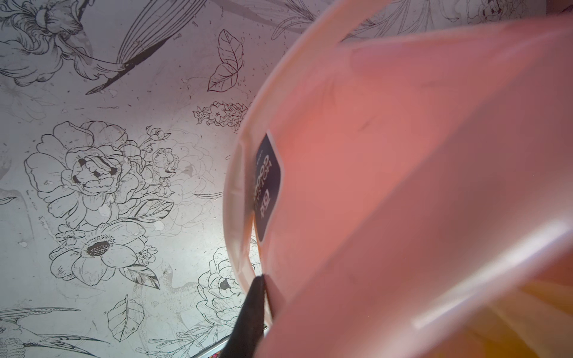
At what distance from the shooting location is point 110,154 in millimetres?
217

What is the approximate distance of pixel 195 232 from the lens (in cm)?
25.4

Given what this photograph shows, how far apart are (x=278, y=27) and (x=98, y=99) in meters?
0.211

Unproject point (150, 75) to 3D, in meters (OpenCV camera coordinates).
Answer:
(-0.136, -0.101, 0.216)

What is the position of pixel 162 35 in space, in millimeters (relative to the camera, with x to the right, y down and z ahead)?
(-122, -140, 213)

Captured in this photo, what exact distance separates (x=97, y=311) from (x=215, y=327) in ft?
0.467

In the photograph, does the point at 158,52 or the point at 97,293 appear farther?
the point at 97,293

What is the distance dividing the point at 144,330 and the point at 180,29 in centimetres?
34.1

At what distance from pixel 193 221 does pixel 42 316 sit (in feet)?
0.613

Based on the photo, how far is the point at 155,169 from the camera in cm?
23.1

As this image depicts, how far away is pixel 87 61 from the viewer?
200 mm

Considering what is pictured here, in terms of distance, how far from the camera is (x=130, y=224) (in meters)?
0.233

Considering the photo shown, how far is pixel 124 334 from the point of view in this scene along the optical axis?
25.0 cm

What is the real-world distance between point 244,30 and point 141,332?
1.216 ft

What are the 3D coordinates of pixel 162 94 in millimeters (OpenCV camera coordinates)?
(-126, -84, 222)

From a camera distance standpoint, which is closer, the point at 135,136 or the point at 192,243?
the point at 135,136

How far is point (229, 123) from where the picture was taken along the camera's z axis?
9.61 inches

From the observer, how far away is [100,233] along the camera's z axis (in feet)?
0.743

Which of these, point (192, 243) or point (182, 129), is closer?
point (182, 129)

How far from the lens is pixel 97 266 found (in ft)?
0.757

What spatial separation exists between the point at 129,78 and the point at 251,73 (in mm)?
129
